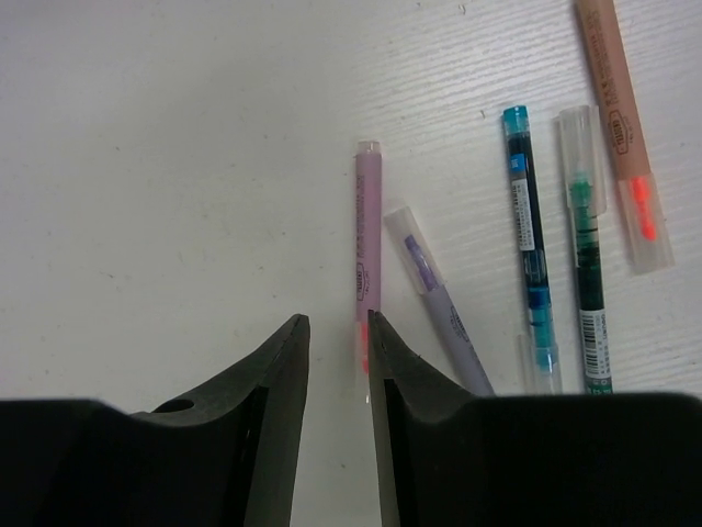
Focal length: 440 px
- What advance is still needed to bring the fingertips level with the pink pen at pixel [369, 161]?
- about 7.7 centimetres
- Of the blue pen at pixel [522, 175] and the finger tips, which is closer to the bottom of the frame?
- the finger tips
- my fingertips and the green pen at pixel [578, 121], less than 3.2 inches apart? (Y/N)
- N
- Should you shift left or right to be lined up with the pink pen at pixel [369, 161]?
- right
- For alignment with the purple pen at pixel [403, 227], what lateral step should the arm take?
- 2.8 centimetres to the right
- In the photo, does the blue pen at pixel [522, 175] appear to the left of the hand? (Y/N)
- N
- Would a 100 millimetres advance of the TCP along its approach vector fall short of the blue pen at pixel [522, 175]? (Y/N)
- N
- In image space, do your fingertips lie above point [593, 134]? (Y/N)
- N
